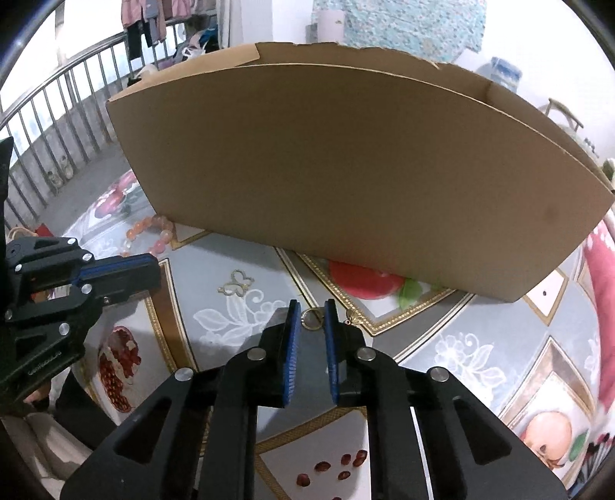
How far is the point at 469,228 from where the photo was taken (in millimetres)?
86

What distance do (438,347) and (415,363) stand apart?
0.055ft

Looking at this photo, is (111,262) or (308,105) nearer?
(308,105)

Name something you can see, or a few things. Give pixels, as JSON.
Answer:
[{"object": "metal railing", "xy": [58, 115]}, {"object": "small gold ring", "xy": [311, 319]}]

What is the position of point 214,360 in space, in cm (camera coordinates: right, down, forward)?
(-5.0, 5.4, 10.3)

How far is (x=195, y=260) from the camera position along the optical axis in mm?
138

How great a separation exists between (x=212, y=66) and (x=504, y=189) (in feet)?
0.741

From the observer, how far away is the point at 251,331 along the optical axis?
123 millimetres

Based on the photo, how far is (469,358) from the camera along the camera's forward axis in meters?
0.100

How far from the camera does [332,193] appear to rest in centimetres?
9.6

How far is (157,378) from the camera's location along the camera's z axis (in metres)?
0.093

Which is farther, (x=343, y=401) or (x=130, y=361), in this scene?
(x=130, y=361)

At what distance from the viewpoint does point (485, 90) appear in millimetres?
164

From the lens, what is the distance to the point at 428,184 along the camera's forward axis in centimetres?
7.7

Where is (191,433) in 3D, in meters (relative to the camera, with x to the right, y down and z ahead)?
(-0.033, 0.049, 0.044)

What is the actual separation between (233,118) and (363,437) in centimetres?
14.3

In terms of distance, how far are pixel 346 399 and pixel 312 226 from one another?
0.277 ft

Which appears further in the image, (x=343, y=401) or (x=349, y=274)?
(x=349, y=274)
